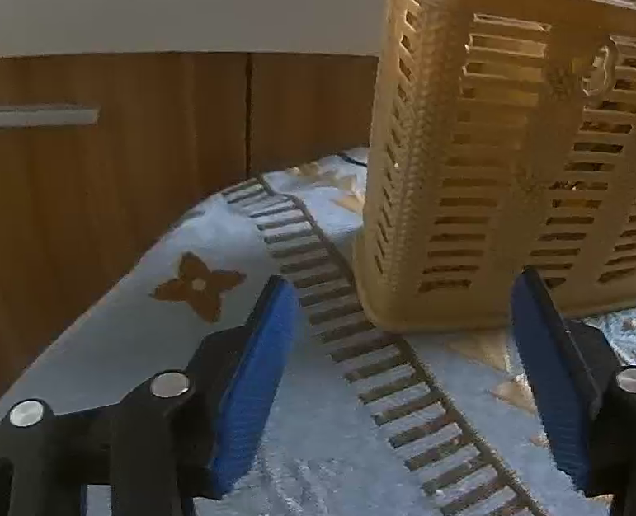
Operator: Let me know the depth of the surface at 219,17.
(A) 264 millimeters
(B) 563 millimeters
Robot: A
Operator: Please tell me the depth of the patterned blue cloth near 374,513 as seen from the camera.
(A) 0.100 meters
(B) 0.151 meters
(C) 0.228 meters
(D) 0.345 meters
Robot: B
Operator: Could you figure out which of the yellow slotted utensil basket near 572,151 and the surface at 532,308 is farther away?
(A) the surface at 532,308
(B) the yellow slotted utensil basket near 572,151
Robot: B
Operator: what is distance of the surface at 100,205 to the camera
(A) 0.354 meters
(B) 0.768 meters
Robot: A
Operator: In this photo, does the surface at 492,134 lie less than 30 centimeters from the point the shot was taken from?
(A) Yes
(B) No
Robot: A
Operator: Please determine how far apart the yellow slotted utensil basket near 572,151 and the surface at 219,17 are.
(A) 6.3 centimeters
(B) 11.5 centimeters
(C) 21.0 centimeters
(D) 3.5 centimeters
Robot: C
